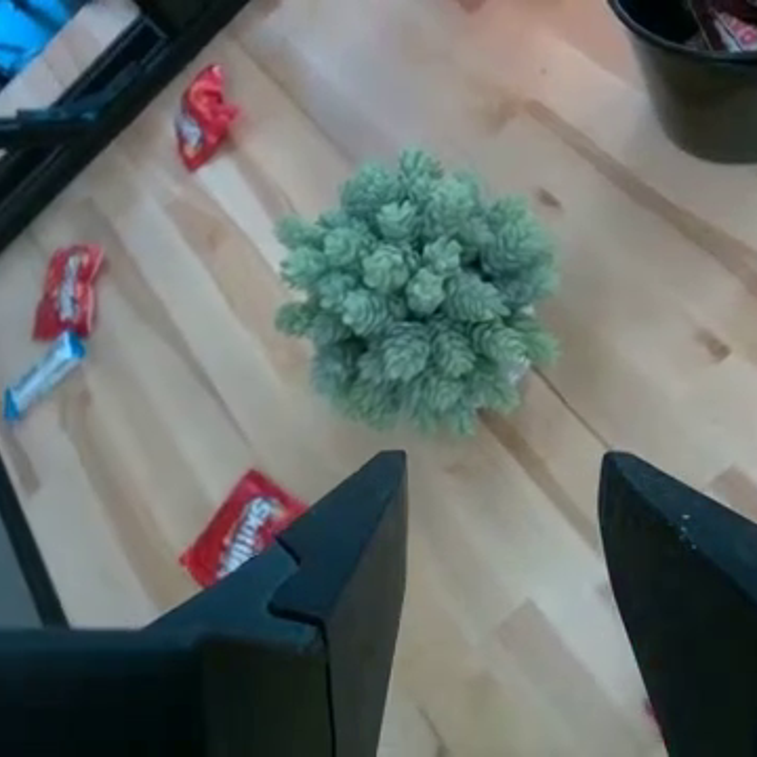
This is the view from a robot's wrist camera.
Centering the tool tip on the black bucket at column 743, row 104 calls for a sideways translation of 131 millimetres to the right.
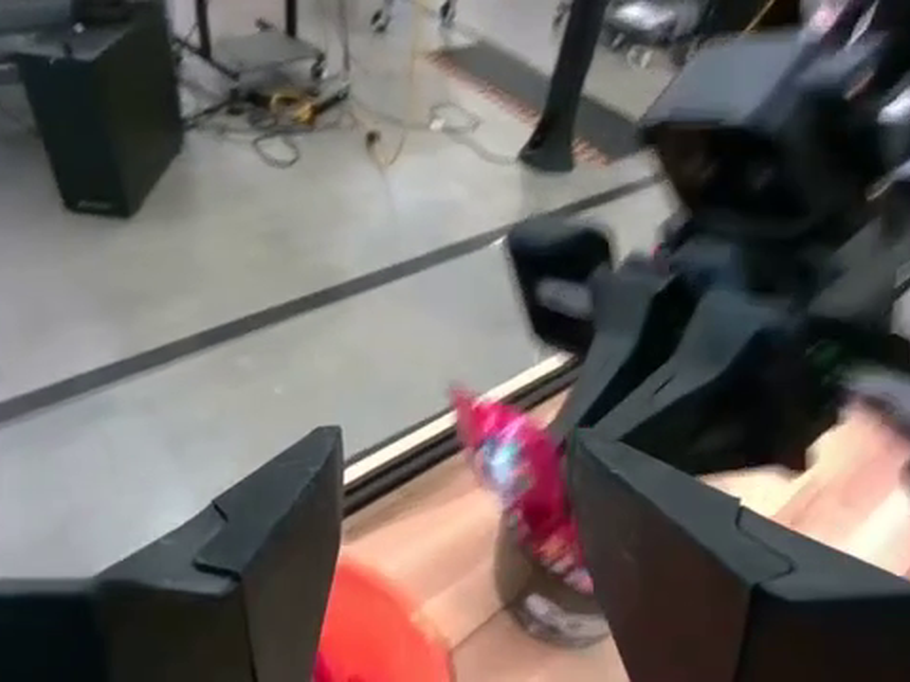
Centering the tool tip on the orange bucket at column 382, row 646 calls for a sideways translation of 23 millimetres to the left.
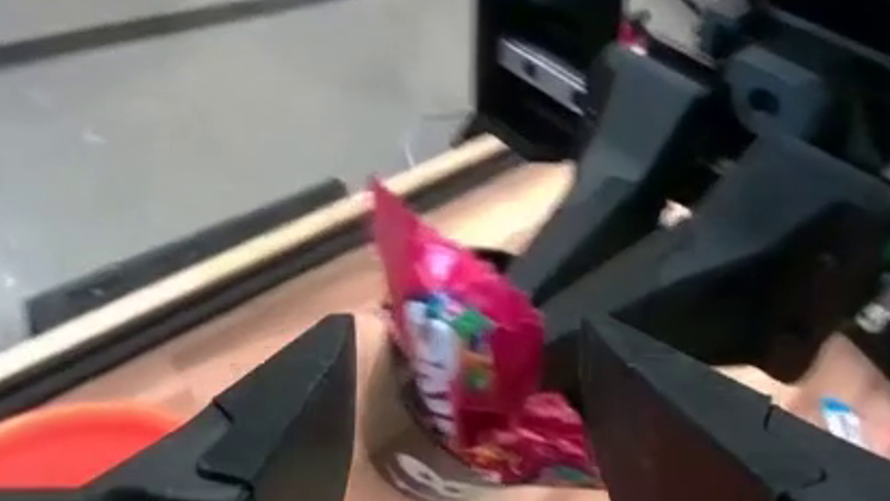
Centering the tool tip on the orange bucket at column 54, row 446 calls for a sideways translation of 159 millimetres to the left.
